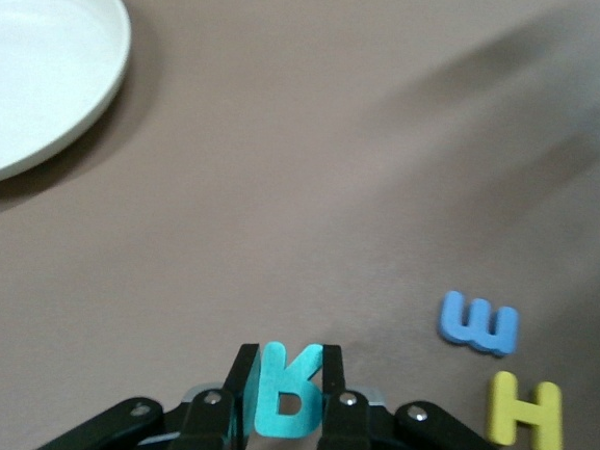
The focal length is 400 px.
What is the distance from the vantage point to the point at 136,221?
9.03 inches

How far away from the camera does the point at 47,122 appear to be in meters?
0.257

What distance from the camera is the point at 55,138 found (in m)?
0.223

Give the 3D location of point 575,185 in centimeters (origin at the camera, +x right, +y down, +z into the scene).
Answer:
(16.9, -2.4, 23.9)

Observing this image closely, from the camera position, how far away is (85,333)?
20.3cm

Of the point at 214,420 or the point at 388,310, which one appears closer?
the point at 214,420

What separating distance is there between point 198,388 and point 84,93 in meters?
0.204

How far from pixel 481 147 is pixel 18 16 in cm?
33.7

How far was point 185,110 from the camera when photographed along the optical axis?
26.5cm

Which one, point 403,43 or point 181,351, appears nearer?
point 181,351

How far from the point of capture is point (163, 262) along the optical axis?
0.219 m

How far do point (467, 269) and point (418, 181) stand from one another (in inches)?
2.36

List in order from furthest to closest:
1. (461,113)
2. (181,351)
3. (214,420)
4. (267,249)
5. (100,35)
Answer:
1. (100,35)
2. (461,113)
3. (267,249)
4. (181,351)
5. (214,420)

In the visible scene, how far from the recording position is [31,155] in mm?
221

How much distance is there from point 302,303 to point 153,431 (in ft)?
0.357

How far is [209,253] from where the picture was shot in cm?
22.1

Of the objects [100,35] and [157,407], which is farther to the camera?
[100,35]

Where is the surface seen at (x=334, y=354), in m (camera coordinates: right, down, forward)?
(0.013, 0.049, 0.151)

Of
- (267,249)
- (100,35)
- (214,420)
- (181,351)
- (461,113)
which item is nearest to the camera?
(214,420)

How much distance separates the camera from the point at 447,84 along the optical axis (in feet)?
0.902

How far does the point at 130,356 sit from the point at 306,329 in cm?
8.6

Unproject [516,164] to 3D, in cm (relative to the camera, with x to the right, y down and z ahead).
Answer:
(13.5, -3.8, 24.6)

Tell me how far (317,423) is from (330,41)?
25.5cm
